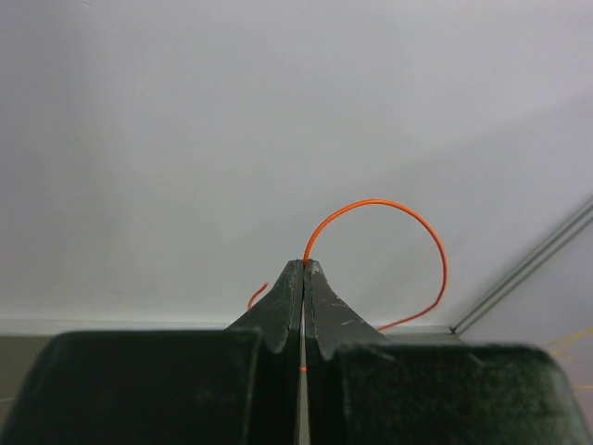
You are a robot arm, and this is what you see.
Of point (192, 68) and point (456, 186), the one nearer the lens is point (192, 68).
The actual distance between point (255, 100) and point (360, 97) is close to thirteen centimetres.
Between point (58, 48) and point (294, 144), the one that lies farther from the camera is point (294, 144).
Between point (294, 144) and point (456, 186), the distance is thirty-three centimetres.
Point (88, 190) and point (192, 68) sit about eighteen centimetres from each other.
